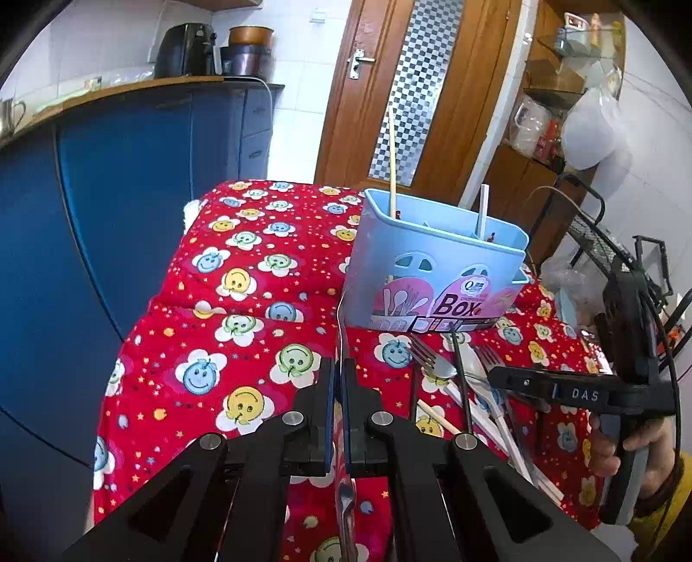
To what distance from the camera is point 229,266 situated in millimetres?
259

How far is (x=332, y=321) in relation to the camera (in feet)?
0.844

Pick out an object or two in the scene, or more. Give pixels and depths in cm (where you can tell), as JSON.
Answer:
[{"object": "metal knife", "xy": [341, 328]}, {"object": "red flowered tablecloth", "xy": [242, 302], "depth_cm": 24.2}, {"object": "wooden door", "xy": [389, 87], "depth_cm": 103.7}, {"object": "blue utensil box", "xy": [432, 268], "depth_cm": 19.9}, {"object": "blue cabinet", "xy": [108, 207]}, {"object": "wooden chopstick", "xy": [392, 159]}]

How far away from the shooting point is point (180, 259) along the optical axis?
25.2 cm

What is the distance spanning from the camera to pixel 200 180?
2.583 ft

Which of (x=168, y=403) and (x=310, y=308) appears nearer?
(x=168, y=403)

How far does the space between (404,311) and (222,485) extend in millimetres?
198

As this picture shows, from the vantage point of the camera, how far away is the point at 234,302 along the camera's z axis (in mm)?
240

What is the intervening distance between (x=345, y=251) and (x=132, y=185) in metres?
0.572

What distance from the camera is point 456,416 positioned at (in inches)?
7.38

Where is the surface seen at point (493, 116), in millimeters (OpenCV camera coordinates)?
(838, -985, 1033)

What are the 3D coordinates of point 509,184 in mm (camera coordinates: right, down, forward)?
(751, -495, 941)

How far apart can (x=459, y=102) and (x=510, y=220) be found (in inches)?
28.47

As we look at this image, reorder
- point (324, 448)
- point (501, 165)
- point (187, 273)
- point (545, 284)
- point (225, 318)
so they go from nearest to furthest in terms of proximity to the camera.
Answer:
point (324, 448)
point (225, 318)
point (187, 273)
point (545, 284)
point (501, 165)

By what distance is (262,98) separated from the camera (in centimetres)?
96.3

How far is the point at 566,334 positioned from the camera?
0.980ft

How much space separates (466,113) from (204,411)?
1.593 metres
